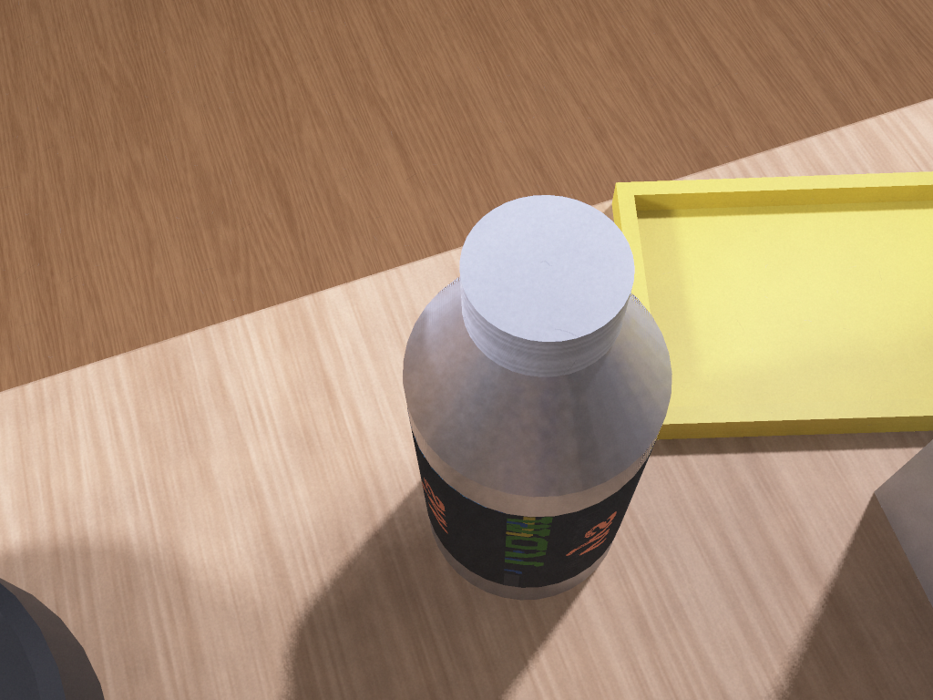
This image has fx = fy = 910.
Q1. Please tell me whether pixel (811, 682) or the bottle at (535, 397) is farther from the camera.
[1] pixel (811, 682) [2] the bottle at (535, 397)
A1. [1] pixel (811, 682)

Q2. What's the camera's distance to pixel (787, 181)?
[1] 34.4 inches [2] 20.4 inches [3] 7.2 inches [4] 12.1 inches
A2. [4] 12.1 inches

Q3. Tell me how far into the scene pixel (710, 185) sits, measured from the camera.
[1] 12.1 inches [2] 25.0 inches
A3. [1] 12.1 inches

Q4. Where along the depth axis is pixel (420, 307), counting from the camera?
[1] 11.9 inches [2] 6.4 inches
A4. [1] 11.9 inches

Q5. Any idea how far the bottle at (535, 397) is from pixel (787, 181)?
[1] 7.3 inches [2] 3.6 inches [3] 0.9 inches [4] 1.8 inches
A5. [1] 7.3 inches

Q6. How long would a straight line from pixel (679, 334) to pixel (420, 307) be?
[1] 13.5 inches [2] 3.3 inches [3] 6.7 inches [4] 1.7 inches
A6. [2] 3.3 inches

